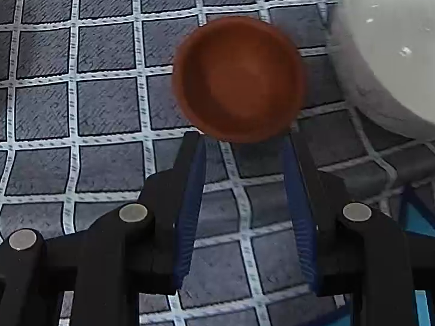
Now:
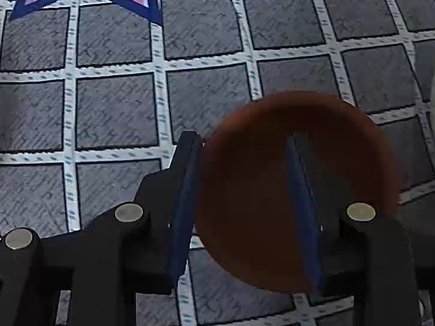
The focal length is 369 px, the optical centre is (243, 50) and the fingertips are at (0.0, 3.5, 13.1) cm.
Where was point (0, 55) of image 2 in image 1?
[22, 12]
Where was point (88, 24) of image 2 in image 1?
out of view
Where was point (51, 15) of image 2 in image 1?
out of view
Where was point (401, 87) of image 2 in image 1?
[314, 33]
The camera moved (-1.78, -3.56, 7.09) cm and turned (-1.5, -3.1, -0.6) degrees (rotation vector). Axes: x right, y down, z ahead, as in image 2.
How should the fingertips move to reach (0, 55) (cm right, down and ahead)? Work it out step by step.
Match in image 1: (22, 12)
Lens distortion: too large to triangulate
Estimated depth ≈ 15.4 cm
Right of the camera ≈ -12.0 cm
Down from the camera ≈ 0.3 cm
From the fingertips = (right, down, depth) − fingertips = (-12.0, 0.3, 15.4) − (0.0, 3.5, 13.1) = (-12.0, -3.2, 2.3) cm
Is that point where the fingertips would close? no
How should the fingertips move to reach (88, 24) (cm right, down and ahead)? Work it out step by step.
Match in image 1: out of view, so can't triangulate
Estimated depth ≈ 16.9 cm
Right of the camera ≈ -7.6 cm
Down from the camera ≈ -1.3 cm
From the fingertips = (right, down, depth) − fingertips = (-7.6, -1.3, 16.9) − (0.0, 3.5, 13.1) = (-7.6, -4.8, 3.8) cm
Is that point where the fingertips would close? no
